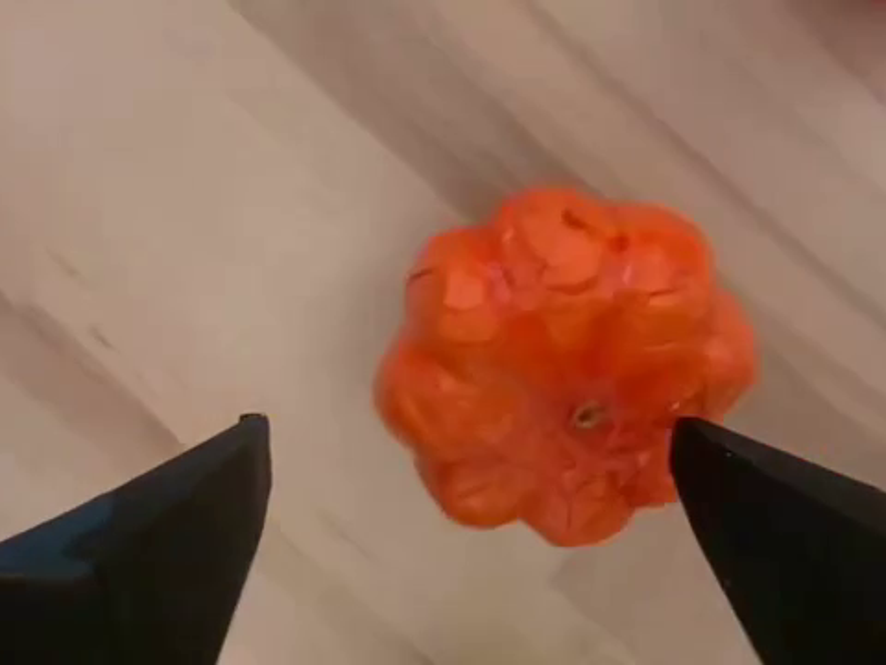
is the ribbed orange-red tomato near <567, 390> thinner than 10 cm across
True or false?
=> True.
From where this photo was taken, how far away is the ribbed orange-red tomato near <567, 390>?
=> About 4.4 in.
